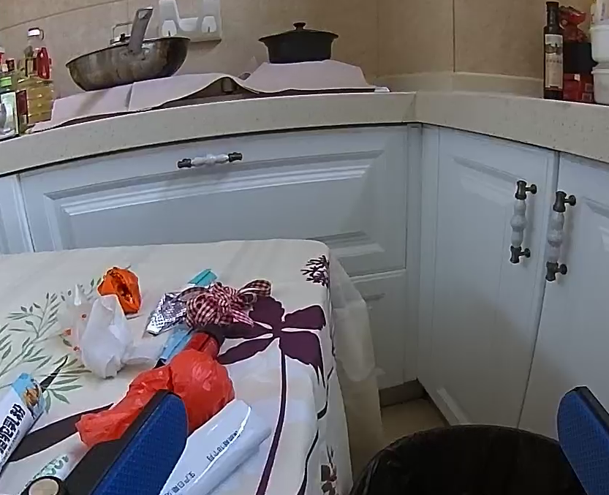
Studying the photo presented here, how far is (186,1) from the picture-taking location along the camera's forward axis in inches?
43.81

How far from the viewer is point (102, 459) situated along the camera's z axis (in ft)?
0.264

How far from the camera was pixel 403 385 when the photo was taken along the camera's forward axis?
3.524 ft

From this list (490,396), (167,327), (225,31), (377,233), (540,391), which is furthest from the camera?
(225,31)

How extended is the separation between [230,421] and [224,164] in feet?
2.132

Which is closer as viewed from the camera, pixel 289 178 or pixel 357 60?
pixel 289 178

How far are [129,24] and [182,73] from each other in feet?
0.974

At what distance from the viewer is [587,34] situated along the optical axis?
2.665 ft

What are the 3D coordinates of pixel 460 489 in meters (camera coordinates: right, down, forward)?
(0.175, 0.283, 0.449)

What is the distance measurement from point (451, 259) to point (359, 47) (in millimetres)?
827

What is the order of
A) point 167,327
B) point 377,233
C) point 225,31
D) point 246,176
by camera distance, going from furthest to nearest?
point 225,31 → point 377,233 → point 246,176 → point 167,327

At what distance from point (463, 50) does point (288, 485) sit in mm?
953

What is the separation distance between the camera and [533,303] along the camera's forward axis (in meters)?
0.584

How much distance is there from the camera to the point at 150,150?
77.7 centimetres

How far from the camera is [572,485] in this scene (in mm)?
364

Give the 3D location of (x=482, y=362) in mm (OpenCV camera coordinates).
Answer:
(315, 207, 746)

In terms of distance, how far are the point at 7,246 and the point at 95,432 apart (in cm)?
74.8

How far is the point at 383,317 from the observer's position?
99.9cm

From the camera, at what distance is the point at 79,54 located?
1158 mm

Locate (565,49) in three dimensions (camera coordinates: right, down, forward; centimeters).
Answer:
(56.4, -45.7, 81.6)

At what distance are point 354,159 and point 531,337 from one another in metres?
0.468

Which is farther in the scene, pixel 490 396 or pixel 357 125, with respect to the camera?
pixel 357 125
